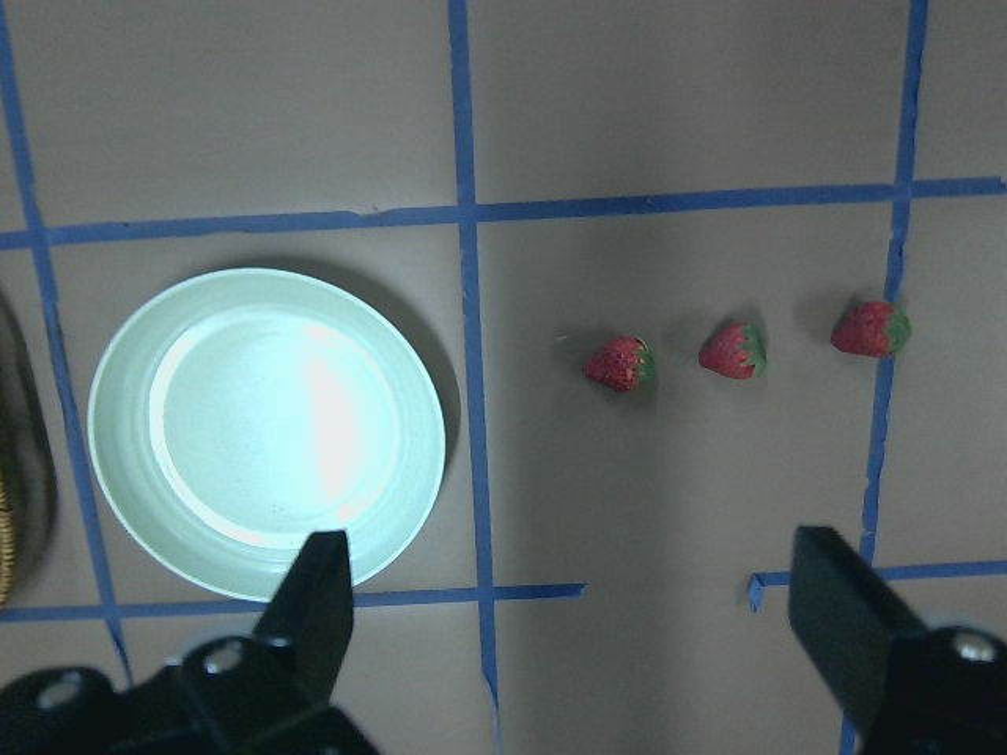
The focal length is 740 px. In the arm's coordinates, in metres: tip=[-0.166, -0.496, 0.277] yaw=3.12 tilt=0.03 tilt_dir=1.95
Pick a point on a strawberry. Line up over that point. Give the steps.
Strawberry: pixel (620, 365)
Going straight down, the gripper lands at: (540, 331)
Gap right in the image ≈ 0.042 m
Gap up in the image ≈ -0.015 m
Image right, in the arm's axes = (cos(yaw), sin(yaw)) = (cos(3.12), sin(3.12)) = (-1.000, 0.022)
Image up, in the arm's axes = (-sin(yaw), cos(yaw)) = (-0.022, -1.000)
Move = gap right × image right + gap up × image up = 0.042 × (-1.000, 0.022) + (-0.015) × (-0.022, -1.000) = (-0.042, 0.016) m
Goal = tip + move = (-0.166, -0.496) + (-0.042, 0.016) = (-0.208, -0.480) m
Distance to move = √((-0.042)² + 0.016²) = 0.045 m
Lined up already (within 0.02 m)? 0.045 ≥ 0.02, so no
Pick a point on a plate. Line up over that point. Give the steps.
Plate: pixel (263, 412)
Going straight down, the gripper lands at: (540, 331)
Gap right in the image ≈ -0.160 m
Gap up in the image ≈ -0.043 m
Image right, in the arm's axes = (cos(yaw), sin(yaw)) = (cos(3.12), sin(3.12)) = (-1.000, 0.022)
Image up, in the arm's axes = (-sin(yaw), cos(yaw)) = (-0.022, -1.000)
Move = gap right × image right + gap up × image up = -0.160 × (-1.000, 0.022) + (-0.043) × (-0.022, -1.000) = (0.161, 0.039) m
Goal = tip + move = (-0.166, -0.496) + (0.161, 0.039) = (-0.005, -0.457) m
Distance to move = √(0.161² + 0.039²) = 0.166 m
Lined up already (within 0.02 m)? 0.166 ≥ 0.02, so no
